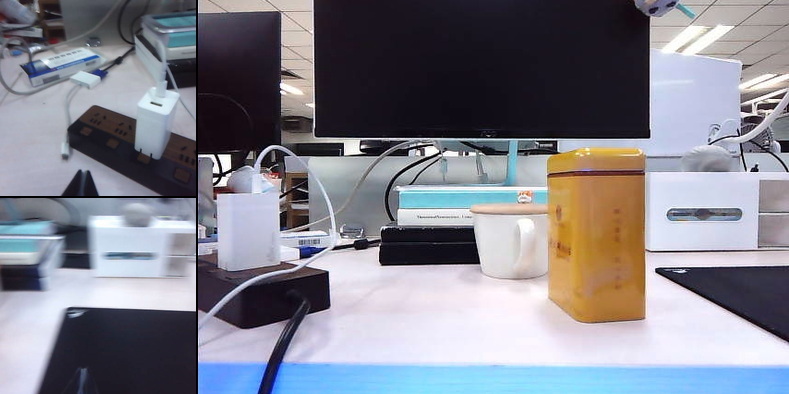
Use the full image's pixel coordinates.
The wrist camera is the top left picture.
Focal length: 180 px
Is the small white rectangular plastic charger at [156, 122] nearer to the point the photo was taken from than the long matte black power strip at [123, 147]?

Yes.

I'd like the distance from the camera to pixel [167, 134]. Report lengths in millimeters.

206 millimeters.

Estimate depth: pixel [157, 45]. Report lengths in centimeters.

42.1 centimeters.

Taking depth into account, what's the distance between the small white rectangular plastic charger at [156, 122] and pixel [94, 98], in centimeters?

20.1 centimeters.

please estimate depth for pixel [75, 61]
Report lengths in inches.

18.6 inches.

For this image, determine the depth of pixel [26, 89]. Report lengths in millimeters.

421 millimeters.

